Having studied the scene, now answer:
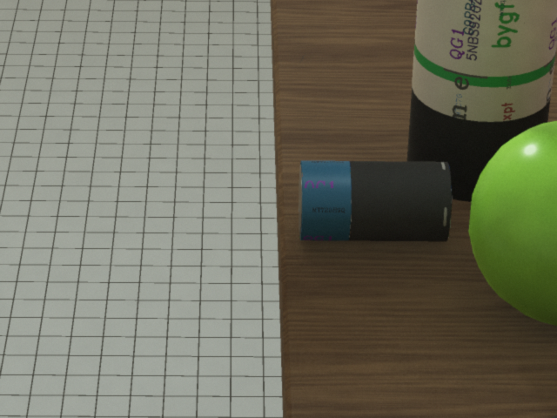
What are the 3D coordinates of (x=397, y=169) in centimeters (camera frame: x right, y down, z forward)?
(4.9, -1.6, 77.1)

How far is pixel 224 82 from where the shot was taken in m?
2.799

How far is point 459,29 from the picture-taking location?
2.534 ft

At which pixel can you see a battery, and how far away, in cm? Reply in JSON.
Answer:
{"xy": [374, 200], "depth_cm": 76.4}

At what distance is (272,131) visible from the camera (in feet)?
8.788

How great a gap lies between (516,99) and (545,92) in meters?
0.018

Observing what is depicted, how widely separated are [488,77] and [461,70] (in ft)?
0.038

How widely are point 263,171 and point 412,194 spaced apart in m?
1.822

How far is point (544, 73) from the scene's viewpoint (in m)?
0.792

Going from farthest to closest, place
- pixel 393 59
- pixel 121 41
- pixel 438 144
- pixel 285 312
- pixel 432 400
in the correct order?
pixel 121 41 > pixel 393 59 > pixel 438 144 > pixel 285 312 > pixel 432 400

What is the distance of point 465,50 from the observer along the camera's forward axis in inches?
30.57

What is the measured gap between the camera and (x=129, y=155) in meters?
2.613

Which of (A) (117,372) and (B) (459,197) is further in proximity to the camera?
(A) (117,372)

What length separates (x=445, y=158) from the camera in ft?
2.646

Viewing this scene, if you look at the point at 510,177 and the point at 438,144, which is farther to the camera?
the point at 438,144

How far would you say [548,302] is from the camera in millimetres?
705

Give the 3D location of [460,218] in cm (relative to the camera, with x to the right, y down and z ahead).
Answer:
(7.7, 0.4, 80.2)

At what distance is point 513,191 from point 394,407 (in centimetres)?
9.2
